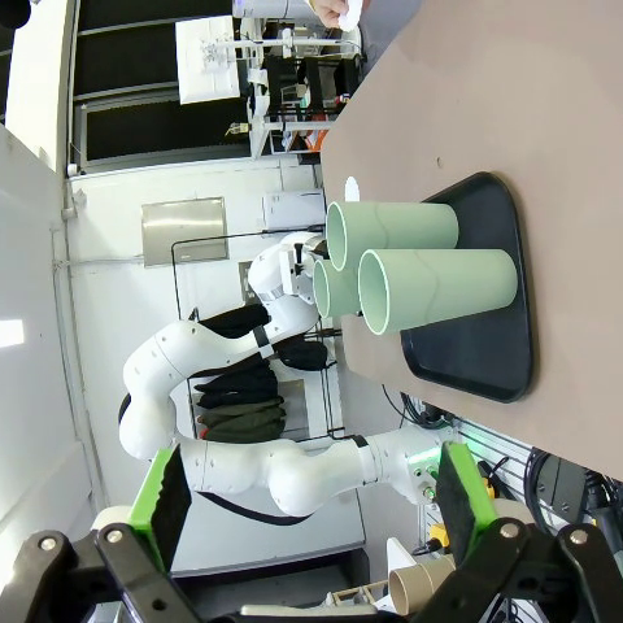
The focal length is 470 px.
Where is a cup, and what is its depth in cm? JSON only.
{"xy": [362, 226], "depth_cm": 53.6}
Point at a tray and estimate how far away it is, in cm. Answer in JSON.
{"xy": [480, 353], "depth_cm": 56.9}
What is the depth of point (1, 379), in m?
2.405
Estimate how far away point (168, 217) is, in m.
4.085
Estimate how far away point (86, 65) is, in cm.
375.2
